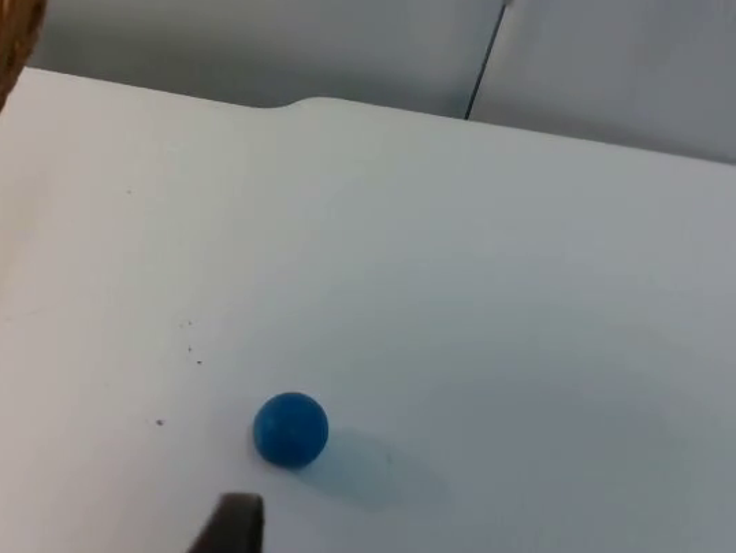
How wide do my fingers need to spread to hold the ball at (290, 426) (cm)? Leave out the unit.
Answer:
4.2
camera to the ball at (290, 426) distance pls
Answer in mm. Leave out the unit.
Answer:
461
